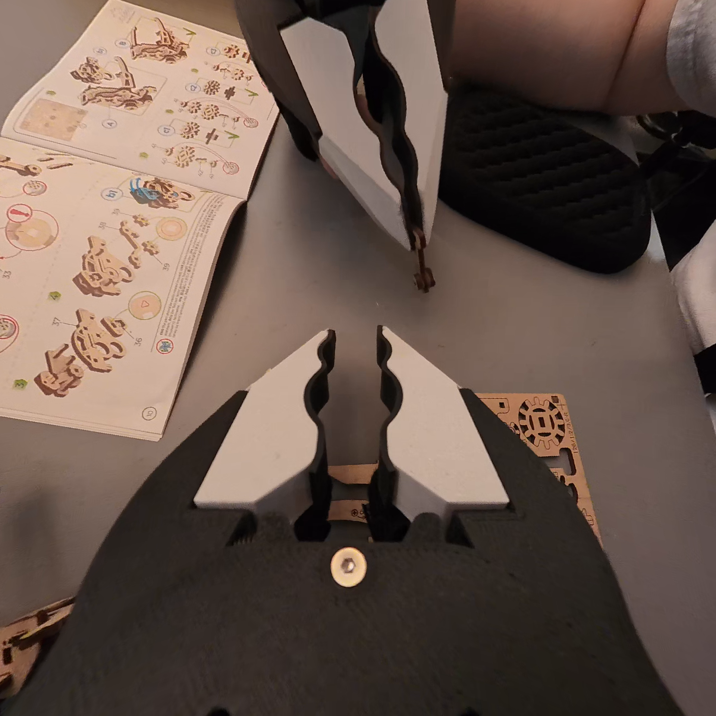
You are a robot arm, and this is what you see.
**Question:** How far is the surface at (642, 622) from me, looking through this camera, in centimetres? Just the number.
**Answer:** 16

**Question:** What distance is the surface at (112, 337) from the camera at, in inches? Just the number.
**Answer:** 6

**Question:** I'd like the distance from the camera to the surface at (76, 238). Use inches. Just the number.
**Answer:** 6

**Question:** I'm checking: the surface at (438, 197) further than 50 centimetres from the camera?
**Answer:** No

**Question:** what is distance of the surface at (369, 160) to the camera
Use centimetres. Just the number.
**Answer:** 14

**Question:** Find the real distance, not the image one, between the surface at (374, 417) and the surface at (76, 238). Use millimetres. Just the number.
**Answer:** 179

